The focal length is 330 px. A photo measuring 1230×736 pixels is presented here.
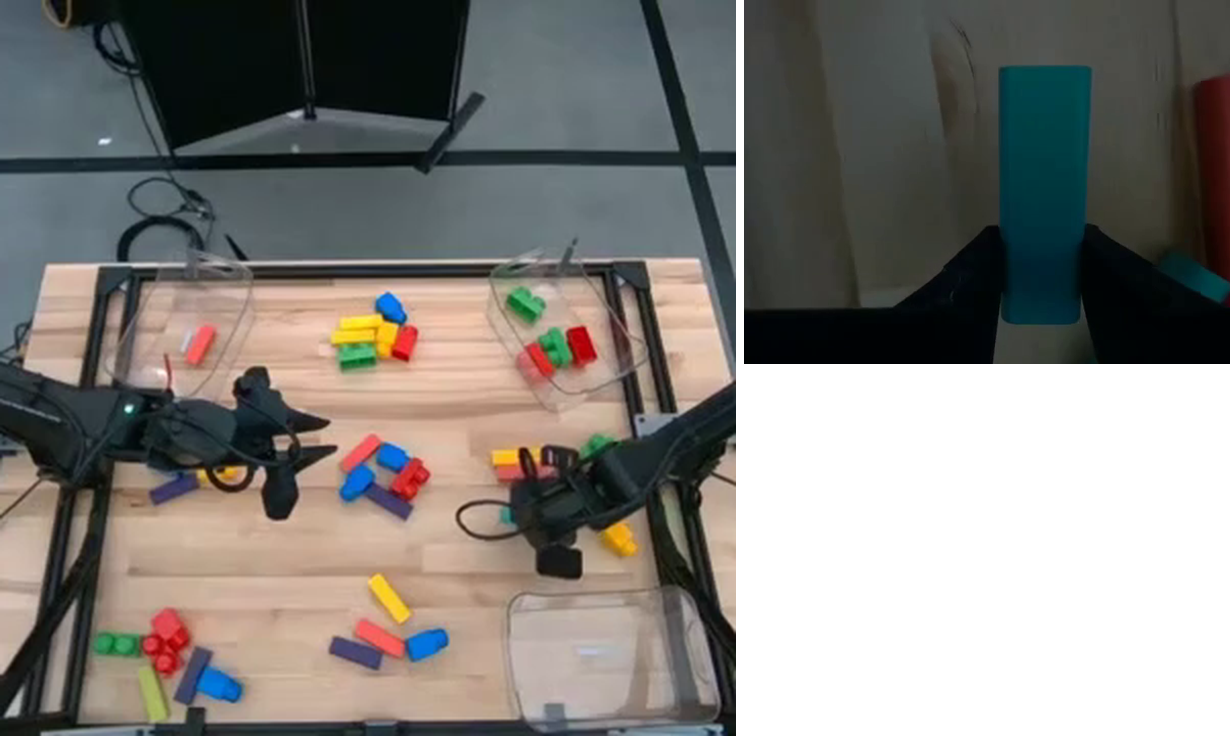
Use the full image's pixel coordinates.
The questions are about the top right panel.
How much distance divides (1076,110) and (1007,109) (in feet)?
0.06

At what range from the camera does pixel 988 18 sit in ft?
0.41

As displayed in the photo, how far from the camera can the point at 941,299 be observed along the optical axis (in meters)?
0.06

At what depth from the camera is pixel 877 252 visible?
5.49 inches

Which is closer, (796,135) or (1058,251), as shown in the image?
(1058,251)

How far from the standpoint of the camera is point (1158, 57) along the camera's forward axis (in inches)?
4.78

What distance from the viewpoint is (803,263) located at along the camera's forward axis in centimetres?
14.2

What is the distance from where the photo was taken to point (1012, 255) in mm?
92

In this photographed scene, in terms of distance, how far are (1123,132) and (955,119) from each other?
0.07m

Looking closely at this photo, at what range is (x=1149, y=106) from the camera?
0.12 meters

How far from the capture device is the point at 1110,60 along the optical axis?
123 millimetres

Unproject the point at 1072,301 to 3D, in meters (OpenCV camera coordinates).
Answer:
(0.025, 0.034, 0.093)

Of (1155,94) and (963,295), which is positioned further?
(1155,94)

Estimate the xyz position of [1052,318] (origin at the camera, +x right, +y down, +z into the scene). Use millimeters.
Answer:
(19, 40, 95)

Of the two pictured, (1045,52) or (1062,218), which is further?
(1045,52)

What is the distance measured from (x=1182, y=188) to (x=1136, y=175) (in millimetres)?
20

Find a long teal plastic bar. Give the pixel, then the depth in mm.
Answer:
(1046, 182), 87 mm

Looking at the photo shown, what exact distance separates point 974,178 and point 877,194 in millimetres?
40
